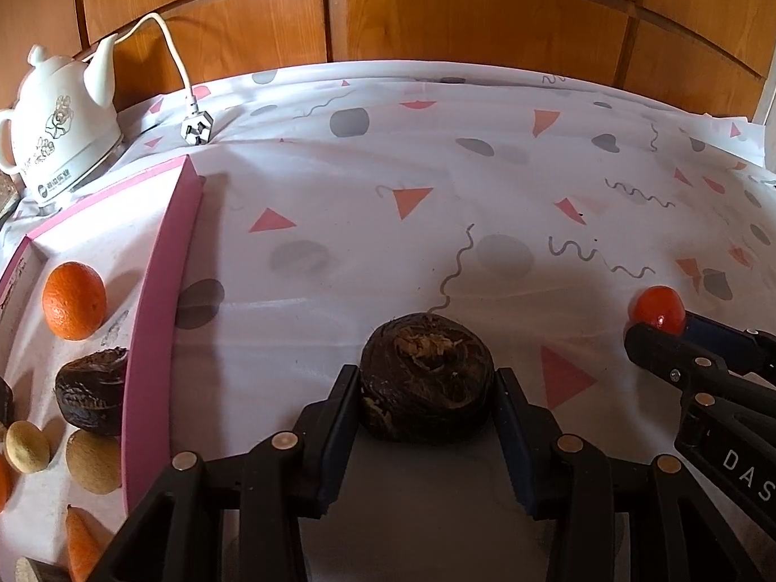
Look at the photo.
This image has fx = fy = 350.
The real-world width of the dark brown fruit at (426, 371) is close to 0.041 m.
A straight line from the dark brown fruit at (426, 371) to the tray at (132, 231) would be 0.212 m long.
